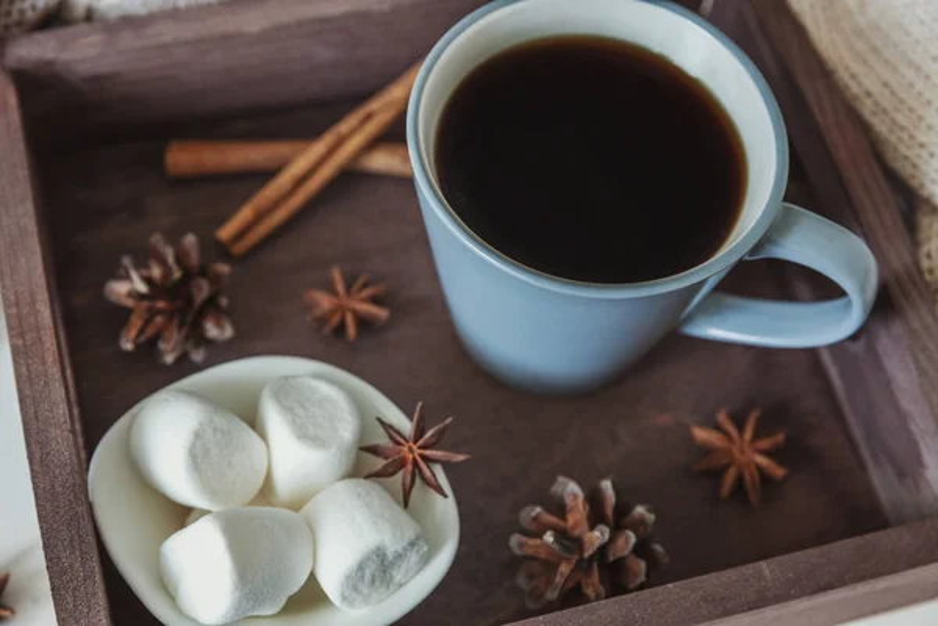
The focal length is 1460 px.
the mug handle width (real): 1.2in
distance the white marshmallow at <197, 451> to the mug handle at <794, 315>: 5.8in
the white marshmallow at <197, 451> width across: 0.9in
